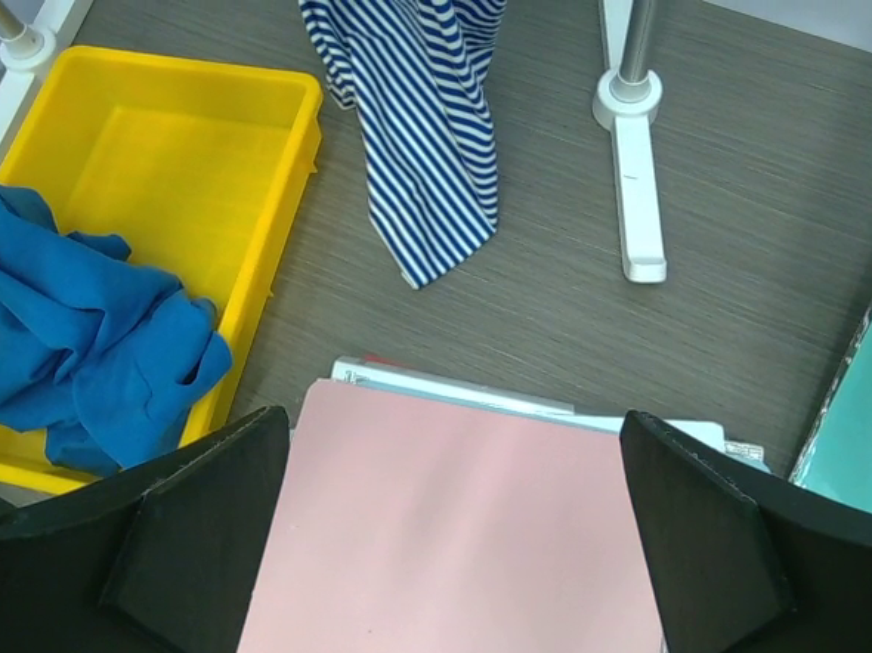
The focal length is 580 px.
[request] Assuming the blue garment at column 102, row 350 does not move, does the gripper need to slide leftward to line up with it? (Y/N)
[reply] Y
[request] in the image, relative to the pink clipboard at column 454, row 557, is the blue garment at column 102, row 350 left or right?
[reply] Left
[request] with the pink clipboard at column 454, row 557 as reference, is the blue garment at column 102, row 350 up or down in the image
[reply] Up
